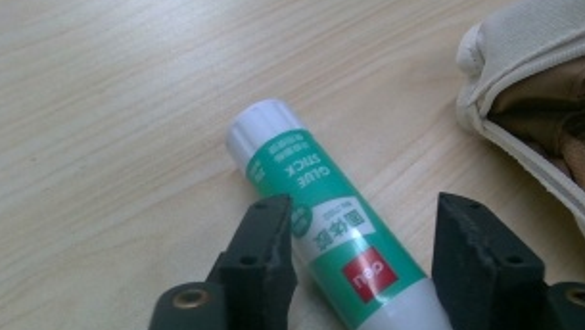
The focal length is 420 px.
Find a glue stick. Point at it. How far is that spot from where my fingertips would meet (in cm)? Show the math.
Where the fingertips would meet: pixel (359, 229), depth ≈ 11.4 cm
Glue stick: pixel (371, 279), depth ≈ 10.2 cm
Ahead = object depth − fingertip depth = 10.2 − 11.4 = -1.2 cm
Right of the fingertips ≈ 0.2 cm
Down from the fingertips ≈ 1.2 cm
Total distance = √(ahead² + right² + down²) = √((-1.2)² + 0.2² + 1.2²) = 1.7 cm
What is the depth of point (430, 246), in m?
0.136
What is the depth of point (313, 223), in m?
0.111
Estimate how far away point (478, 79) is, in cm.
13.9
